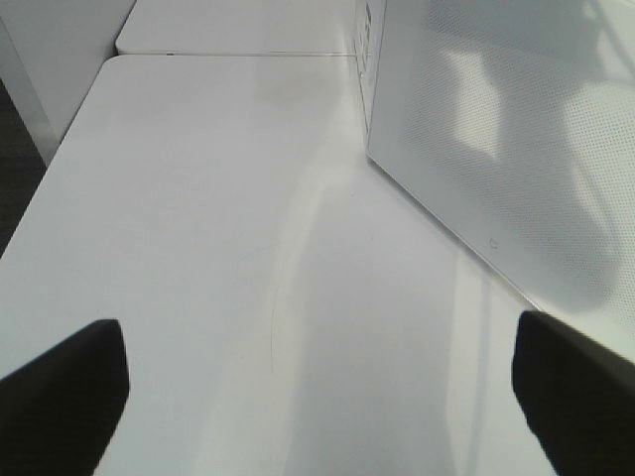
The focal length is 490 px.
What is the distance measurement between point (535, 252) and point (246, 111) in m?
0.391

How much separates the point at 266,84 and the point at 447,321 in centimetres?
41.5

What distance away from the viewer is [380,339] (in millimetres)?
408

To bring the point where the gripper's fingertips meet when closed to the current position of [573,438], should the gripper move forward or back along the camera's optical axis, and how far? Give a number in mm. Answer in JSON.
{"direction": "back", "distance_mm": 24}

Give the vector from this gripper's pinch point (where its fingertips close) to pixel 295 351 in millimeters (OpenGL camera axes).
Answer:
(-17, -79, -280)

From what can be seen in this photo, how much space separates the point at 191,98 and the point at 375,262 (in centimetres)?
35.2

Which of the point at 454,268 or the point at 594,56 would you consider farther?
the point at 454,268

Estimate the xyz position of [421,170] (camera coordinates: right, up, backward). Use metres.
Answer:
(0.105, 0.046, -0.489)

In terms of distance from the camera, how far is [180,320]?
0.420 metres

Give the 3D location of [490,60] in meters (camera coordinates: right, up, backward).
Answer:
(0.130, 0.115, -0.365)

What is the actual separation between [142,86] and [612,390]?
0.684m

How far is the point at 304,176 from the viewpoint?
1.803ft

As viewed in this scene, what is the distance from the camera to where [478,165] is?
41.7 cm

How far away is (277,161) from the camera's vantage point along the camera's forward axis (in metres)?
0.567

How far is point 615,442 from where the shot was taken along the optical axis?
0.084 meters

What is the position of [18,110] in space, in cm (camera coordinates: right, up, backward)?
(-33.3, 11.9, -55.4)

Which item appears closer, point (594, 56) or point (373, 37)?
point (594, 56)

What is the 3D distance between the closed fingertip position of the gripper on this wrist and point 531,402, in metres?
0.051

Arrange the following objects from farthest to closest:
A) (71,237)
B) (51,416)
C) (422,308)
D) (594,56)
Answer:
(71,237)
(422,308)
(594,56)
(51,416)

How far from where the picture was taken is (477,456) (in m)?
0.346

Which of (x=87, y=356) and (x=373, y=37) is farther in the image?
(x=373, y=37)

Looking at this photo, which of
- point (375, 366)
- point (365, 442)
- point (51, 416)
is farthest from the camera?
point (375, 366)

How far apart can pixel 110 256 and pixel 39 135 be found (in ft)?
0.718

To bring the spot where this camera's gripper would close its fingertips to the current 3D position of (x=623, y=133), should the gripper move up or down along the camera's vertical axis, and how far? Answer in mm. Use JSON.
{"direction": "up", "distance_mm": 83}

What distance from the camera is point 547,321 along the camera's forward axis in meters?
0.110

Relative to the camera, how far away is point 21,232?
0.487 metres

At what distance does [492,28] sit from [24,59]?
46.3 cm
